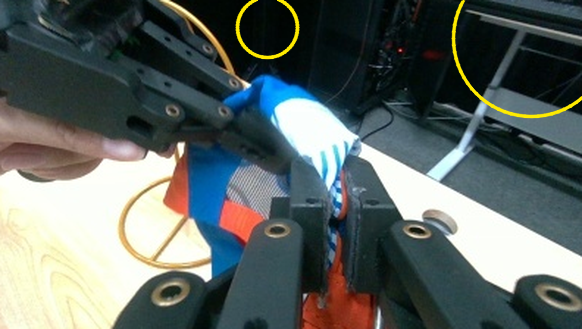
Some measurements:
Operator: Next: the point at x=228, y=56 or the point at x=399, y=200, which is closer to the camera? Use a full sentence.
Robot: Looking at the point at x=228, y=56 and the point at x=399, y=200, the camera sits closer to the point at x=399, y=200.
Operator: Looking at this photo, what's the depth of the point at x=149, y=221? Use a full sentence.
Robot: From the viewpoint of this photo, the point at x=149, y=221 is 15.8 inches away.
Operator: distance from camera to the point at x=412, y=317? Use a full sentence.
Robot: The range from the camera to the point at x=412, y=317 is 2.5 inches.
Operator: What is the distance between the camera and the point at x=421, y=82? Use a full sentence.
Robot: The picture puts the point at x=421, y=82 at a depth of 70.6 inches.
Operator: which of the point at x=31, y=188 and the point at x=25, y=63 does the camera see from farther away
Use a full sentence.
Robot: Of the point at x=31, y=188 and the point at x=25, y=63, the more distant from the viewpoint is the point at x=31, y=188.
